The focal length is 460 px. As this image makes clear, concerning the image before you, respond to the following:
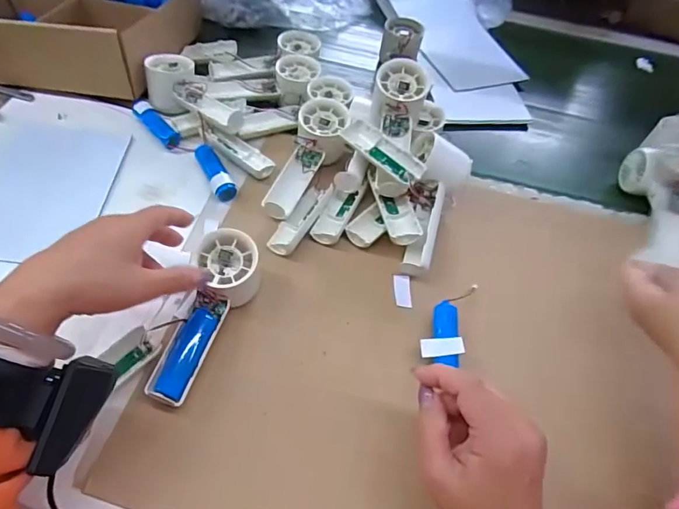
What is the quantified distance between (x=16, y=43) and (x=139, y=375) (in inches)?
17.89

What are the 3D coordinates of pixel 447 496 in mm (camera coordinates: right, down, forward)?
(66, 150, 290)

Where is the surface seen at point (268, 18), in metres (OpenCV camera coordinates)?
(-0.113, -0.372, 0.715)

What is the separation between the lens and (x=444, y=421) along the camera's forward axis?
1.005 ft

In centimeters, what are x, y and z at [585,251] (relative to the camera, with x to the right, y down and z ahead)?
(24.8, -0.3, 48.6)

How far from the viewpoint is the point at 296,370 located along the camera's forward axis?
15.51 inches

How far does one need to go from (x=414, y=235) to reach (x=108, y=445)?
0.32 metres

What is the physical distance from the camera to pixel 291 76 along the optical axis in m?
0.58

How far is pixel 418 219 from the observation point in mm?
461

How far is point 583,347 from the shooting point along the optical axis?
457mm

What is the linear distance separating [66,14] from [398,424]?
62.1 cm

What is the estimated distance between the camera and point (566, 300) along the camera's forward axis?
1.585ft

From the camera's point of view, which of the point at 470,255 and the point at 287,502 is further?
the point at 470,255

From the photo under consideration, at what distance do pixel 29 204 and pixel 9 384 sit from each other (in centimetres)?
26.2

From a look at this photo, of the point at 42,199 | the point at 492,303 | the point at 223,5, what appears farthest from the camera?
the point at 223,5

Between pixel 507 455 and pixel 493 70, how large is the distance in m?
0.61

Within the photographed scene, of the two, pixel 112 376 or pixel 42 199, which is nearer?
pixel 112 376

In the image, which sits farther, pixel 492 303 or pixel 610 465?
pixel 492 303

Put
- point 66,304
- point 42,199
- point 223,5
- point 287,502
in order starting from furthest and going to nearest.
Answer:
point 223,5 → point 42,199 → point 287,502 → point 66,304

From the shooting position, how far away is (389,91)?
19.51 inches

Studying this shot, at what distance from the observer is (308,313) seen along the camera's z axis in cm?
42.7

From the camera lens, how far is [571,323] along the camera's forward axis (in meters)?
0.47

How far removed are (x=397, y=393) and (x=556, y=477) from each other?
18.1cm
